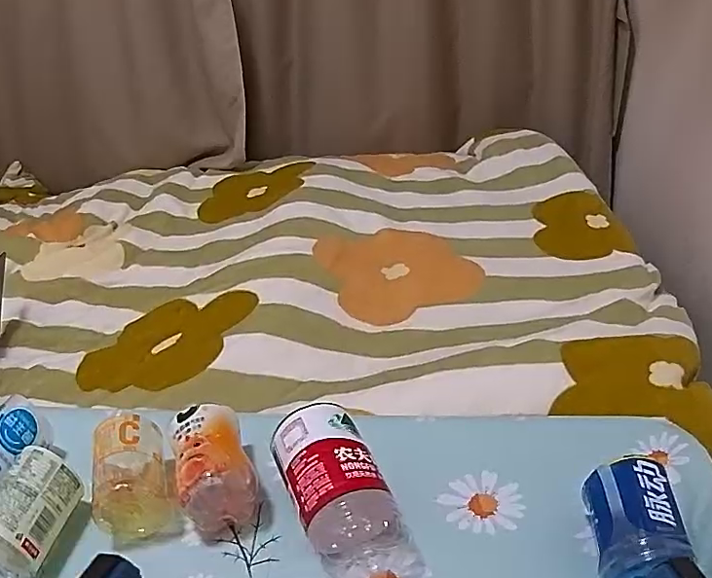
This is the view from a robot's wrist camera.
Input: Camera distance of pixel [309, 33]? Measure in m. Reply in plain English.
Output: Roughly 1.46 m from the viewpoint.
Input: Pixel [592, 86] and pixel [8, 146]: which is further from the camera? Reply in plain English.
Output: Pixel [8, 146] is more distant.
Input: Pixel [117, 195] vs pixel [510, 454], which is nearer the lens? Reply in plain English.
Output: Pixel [510, 454].
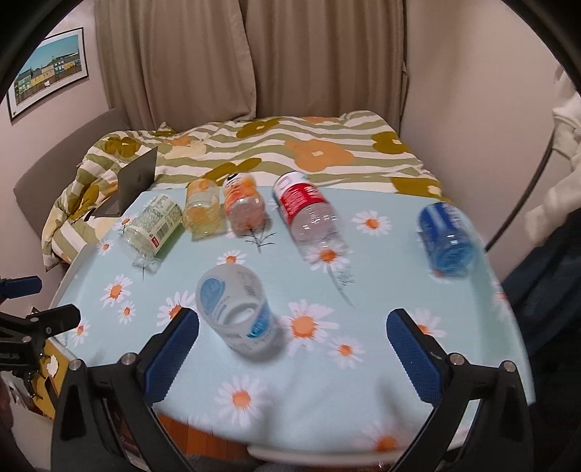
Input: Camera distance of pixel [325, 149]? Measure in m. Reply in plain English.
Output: Roughly 0.90 m from the viewpoint.
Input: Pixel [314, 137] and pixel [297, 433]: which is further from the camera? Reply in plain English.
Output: Pixel [314, 137] is more distant.
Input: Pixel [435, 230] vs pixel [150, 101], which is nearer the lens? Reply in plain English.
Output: Pixel [435, 230].
